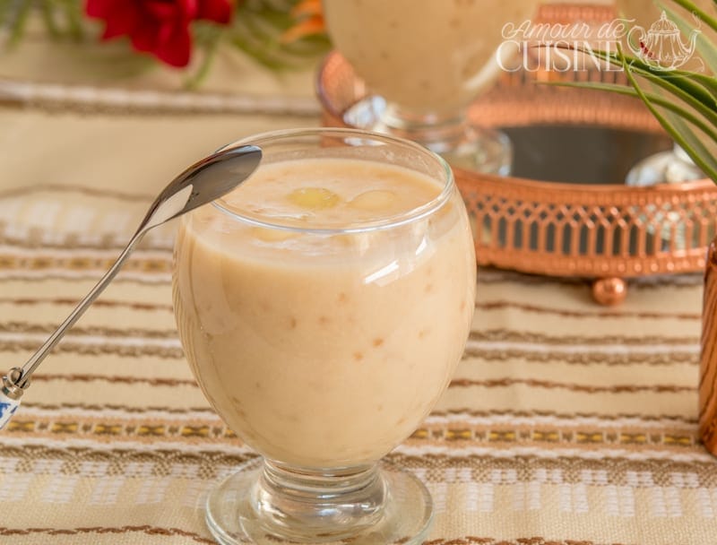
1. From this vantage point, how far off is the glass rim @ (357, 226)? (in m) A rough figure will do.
0.45 m
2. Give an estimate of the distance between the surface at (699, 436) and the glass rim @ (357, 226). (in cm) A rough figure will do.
15 cm
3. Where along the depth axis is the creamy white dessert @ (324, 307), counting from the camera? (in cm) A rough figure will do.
45 cm
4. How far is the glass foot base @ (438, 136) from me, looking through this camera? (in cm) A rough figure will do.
69 cm
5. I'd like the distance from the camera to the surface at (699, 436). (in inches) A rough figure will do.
21 in
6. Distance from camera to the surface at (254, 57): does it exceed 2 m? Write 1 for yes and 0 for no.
0
